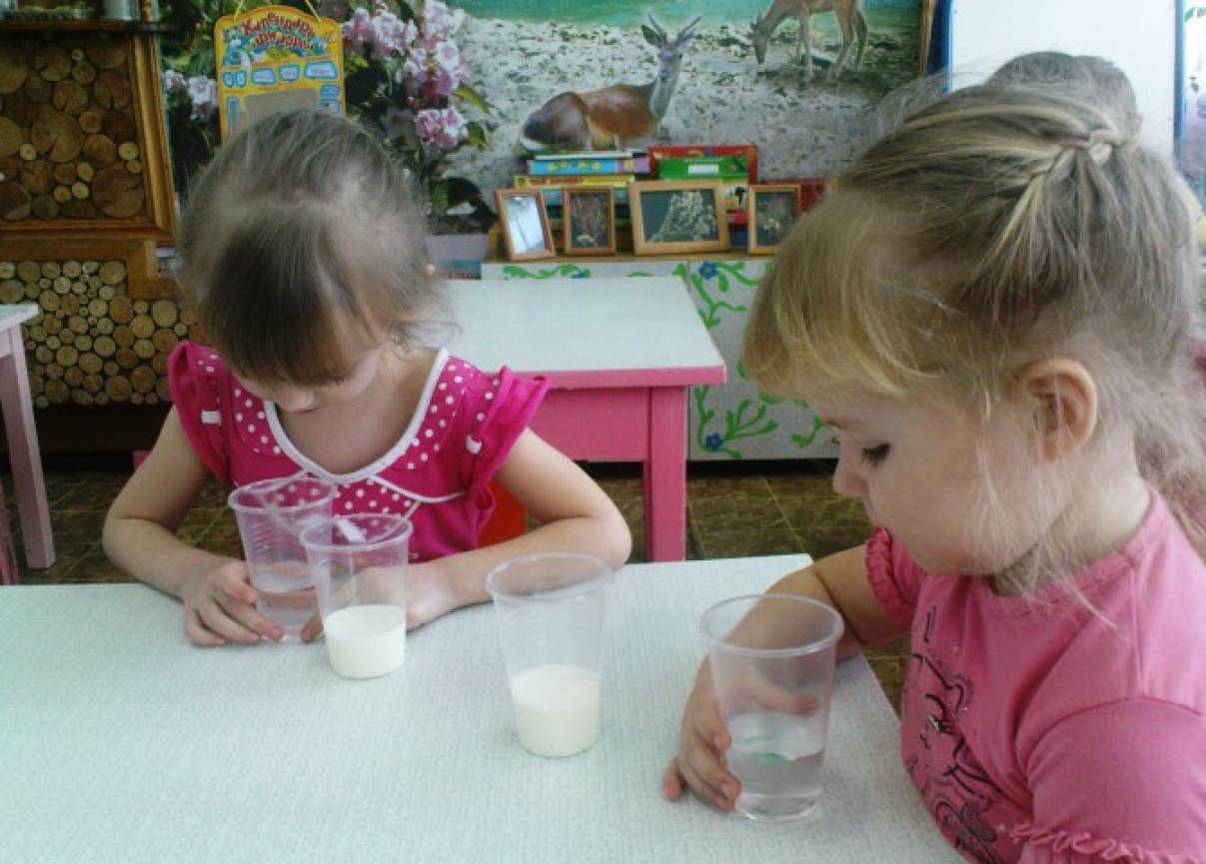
The clear plastic cup seen at x=774, y=698 lies at roughly 0.896 metres from the camera.
Looking through the camera, the girl in pink polka dot dress seen at x=336, y=386 is about 1.115 metres away.
From the lens, the surface at x=381, y=653 is about 1.001 metres away.
The camera's distance to the surface at x=769, y=632 comes out to 0.937 metres.
The camera's distance to the surface at x=1185, y=441 comes out to 0.883 metres.
The camera sees the surface at x=7, y=710 at a depth of 0.982 metres.
